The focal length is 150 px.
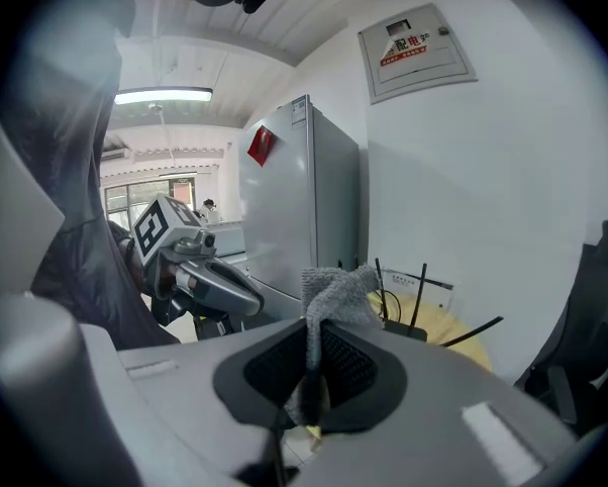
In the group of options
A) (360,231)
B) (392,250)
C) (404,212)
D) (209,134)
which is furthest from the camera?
(209,134)

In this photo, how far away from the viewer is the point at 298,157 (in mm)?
515

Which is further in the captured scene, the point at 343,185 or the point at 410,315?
the point at 343,185

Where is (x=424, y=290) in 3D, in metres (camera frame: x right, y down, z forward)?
(0.485, 0.190, 0.499)

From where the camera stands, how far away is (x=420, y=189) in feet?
1.559

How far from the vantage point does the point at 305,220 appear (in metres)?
0.555

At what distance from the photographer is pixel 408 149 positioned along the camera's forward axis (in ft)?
1.545

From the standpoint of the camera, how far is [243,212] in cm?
81.6

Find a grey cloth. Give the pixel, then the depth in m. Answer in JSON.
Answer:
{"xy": [336, 291], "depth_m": 0.106}

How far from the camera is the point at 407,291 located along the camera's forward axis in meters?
0.562

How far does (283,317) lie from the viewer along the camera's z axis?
770mm

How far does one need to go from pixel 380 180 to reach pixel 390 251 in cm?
31.9

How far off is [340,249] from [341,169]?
397mm

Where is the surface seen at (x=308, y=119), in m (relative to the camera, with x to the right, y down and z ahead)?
(0.011, -0.439, 0.456)

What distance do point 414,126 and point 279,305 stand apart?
102.5 centimetres

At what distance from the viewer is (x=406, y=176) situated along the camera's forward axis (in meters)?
0.507

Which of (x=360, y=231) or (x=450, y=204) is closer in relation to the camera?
(x=450, y=204)

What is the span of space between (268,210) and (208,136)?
10.843 ft
